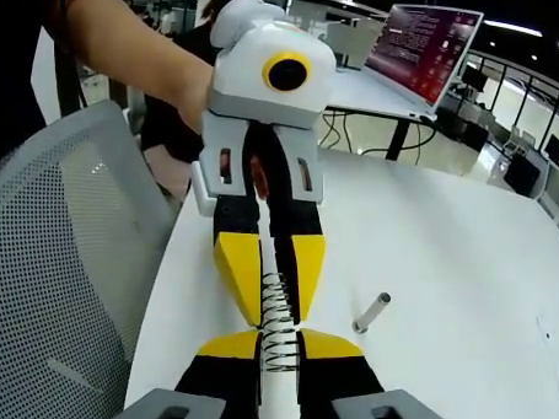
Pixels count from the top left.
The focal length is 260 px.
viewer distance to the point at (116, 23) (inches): 7.3
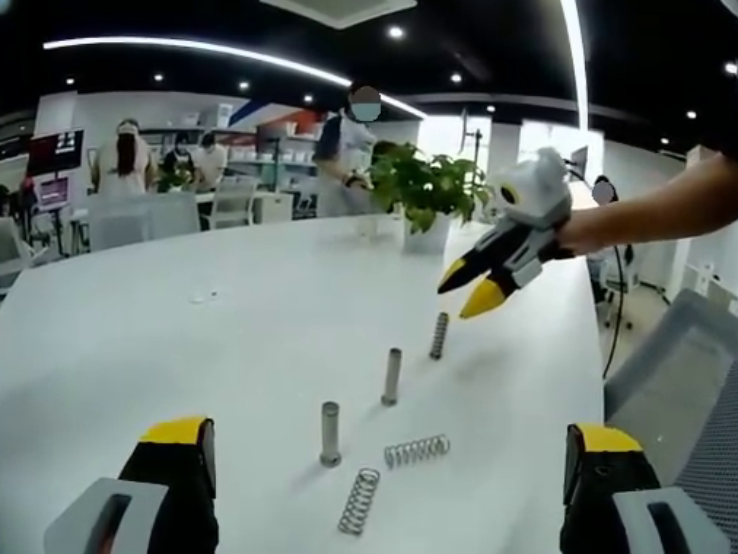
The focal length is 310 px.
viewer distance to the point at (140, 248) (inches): 30.4
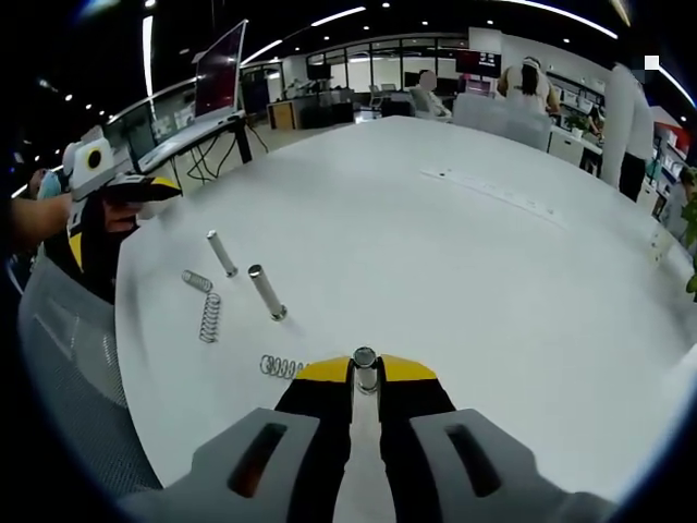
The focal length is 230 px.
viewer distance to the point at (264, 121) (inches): 190.7
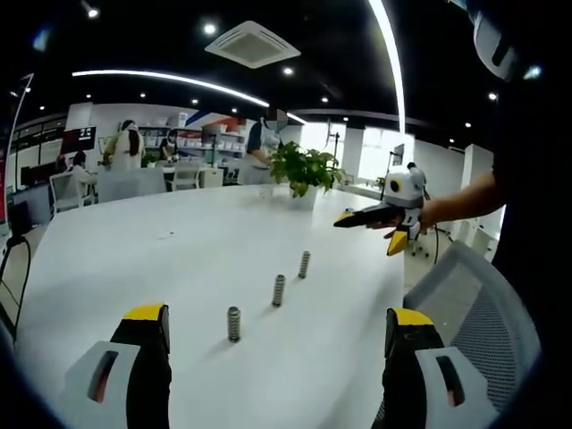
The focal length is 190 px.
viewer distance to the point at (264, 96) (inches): 168.9
